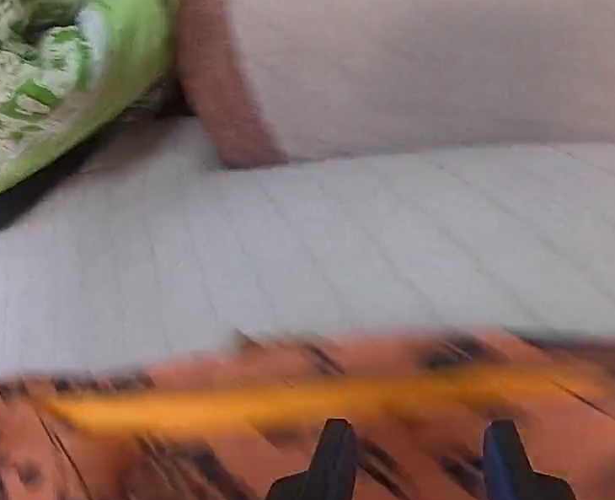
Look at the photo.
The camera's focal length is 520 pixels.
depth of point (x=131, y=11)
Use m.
0.357
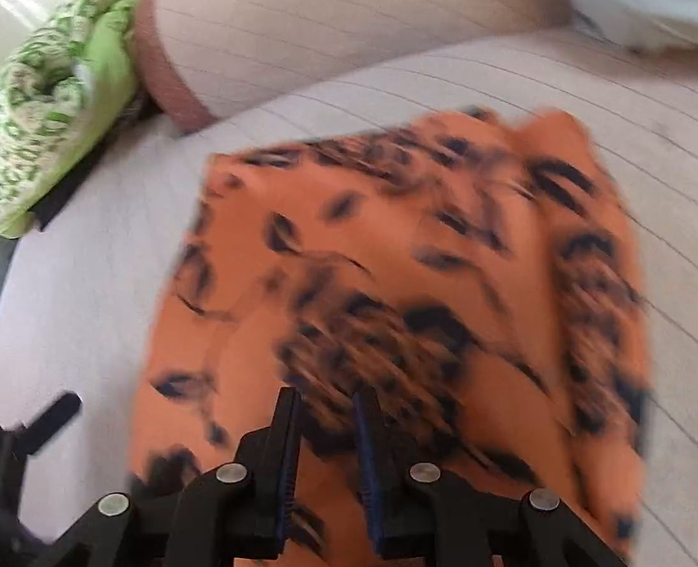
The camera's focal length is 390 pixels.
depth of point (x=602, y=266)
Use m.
0.106
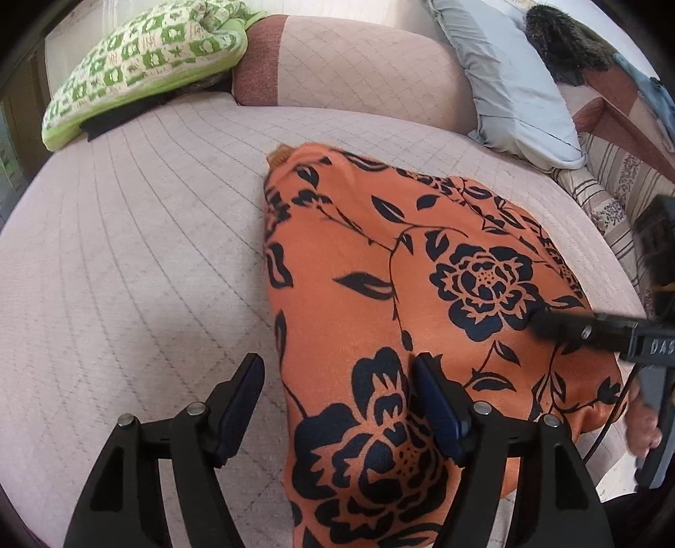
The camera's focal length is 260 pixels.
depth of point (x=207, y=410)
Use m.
0.072
